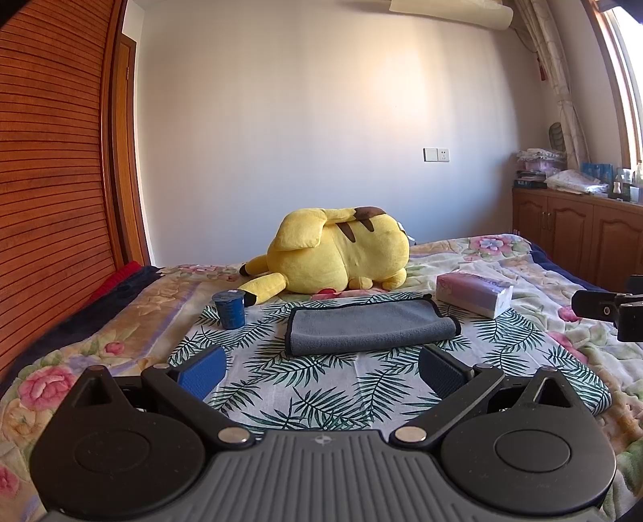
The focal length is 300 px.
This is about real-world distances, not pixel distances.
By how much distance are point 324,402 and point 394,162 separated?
165.1 cm

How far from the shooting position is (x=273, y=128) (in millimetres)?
1622

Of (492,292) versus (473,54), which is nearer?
(492,292)

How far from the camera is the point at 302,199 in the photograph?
176.6 cm

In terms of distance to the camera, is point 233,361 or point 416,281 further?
point 416,281

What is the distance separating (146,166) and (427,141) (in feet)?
6.015

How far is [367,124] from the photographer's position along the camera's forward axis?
64.06 inches

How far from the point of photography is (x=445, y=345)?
463mm

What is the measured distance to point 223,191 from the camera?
173.0cm

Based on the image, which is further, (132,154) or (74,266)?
(132,154)

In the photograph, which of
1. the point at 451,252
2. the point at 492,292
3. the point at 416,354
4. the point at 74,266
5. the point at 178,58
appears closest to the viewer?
the point at 416,354

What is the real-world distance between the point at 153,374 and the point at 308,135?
179.4 centimetres

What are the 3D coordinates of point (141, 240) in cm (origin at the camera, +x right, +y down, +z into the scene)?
(-120.3, -24.9, 169.1)

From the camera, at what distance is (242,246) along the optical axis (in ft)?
6.059

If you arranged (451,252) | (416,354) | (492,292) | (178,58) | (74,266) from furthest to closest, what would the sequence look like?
(178,58)
(451,252)
(74,266)
(492,292)
(416,354)

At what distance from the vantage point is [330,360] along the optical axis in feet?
1.490

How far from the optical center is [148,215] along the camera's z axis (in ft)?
5.734

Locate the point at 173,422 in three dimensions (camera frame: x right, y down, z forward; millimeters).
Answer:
(-37, 35, 61)

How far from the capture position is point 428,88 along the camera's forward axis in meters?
1.546

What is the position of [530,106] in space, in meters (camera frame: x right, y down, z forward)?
(1.505, -1.258, 1.522)

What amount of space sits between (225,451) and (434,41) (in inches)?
88.51

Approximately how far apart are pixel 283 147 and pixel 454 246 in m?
1.160

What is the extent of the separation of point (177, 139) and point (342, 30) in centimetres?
127.2
